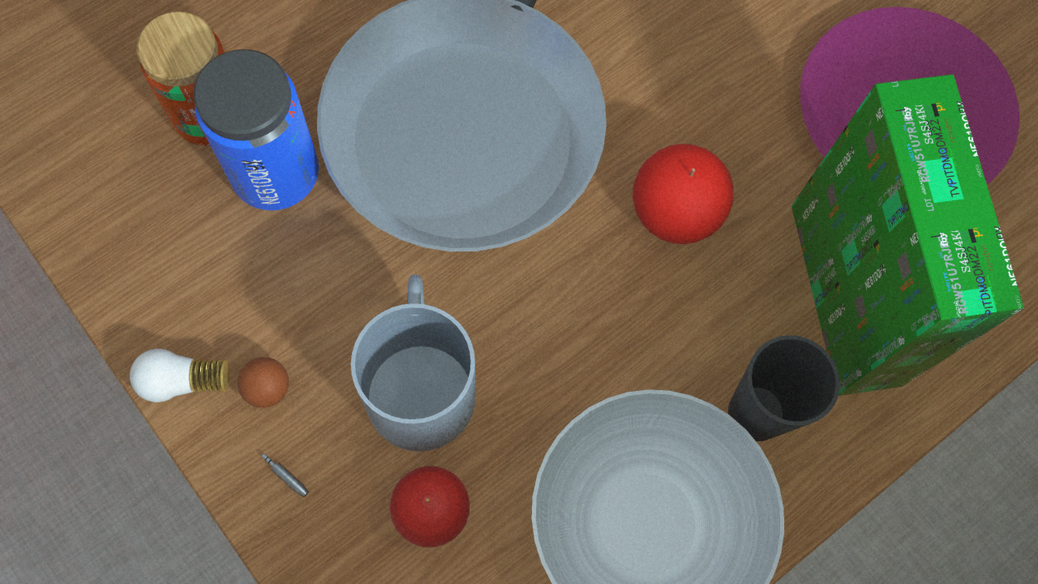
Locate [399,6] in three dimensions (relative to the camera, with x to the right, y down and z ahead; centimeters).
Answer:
(-10.2, -24.4, 96.2)

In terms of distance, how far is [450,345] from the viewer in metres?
0.877

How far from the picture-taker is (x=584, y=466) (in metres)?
0.871

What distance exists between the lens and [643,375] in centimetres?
91.4

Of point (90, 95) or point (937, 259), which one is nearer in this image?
point (937, 259)

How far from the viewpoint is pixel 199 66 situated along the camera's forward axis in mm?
856

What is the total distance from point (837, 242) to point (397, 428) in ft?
1.199

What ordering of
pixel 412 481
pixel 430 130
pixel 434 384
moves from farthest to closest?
pixel 430 130 → pixel 434 384 → pixel 412 481

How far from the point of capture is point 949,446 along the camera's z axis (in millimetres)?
1659

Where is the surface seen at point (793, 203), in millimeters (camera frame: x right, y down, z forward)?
(234, -76, 958)

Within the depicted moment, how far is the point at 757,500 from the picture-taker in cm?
84.6

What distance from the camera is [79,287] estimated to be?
921 millimetres

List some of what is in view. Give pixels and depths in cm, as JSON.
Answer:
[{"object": "bowl", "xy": [657, 496], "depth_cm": 88.0}, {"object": "pan", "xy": [461, 122], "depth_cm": 97.5}]

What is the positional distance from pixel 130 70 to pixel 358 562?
0.473 metres

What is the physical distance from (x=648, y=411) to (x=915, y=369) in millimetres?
205

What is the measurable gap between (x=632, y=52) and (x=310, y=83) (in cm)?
28.7

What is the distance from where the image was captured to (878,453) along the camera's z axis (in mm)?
901

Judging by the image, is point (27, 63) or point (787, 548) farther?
point (27, 63)
